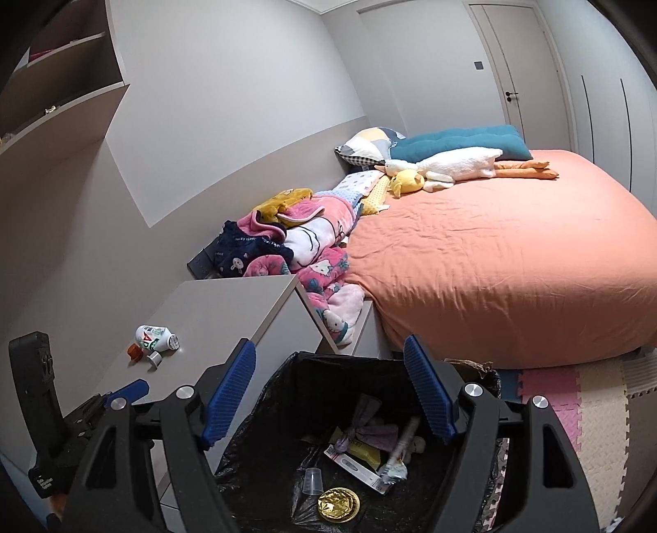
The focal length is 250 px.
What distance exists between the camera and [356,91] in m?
2.264

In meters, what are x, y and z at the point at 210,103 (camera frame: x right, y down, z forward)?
(-0.514, -0.747, 0.805)

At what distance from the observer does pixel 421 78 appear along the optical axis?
1.915 meters

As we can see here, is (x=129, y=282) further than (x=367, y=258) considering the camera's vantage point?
No

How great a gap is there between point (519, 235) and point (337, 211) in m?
0.757

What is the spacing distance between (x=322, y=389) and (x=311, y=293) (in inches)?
14.25

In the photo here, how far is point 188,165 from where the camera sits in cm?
75.5

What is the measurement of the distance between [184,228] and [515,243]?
1.175 m

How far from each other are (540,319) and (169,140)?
1.394 metres

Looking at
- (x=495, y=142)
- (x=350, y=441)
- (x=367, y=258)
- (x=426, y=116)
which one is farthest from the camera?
(x=426, y=116)

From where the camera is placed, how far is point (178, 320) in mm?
547

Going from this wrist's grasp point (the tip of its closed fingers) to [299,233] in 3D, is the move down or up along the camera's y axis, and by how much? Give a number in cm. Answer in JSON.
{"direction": "up", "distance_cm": 18.7}

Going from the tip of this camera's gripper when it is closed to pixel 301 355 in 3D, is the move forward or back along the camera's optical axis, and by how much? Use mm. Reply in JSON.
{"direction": "forward", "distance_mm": 316}

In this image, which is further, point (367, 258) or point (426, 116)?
point (426, 116)

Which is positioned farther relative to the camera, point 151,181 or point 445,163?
point 445,163

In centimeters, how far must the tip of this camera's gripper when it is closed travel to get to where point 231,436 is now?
34.4

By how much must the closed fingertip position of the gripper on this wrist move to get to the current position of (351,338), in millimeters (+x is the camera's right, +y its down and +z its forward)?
(62, 148, 604)

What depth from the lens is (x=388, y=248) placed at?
3.223 feet

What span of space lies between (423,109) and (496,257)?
2268mm

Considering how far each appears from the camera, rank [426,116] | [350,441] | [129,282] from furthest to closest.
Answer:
1. [426,116]
2. [129,282]
3. [350,441]

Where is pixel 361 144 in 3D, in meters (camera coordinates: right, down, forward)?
(0.238, -1.002, 1.715)

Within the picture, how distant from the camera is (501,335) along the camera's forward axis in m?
0.673

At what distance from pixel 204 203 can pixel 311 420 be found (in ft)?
2.644

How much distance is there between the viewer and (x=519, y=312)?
0.616 metres

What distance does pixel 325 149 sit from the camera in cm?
160.6

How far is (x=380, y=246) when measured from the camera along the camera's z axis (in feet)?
3.332

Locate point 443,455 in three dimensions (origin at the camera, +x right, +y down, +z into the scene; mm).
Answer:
(212, 336, 346)
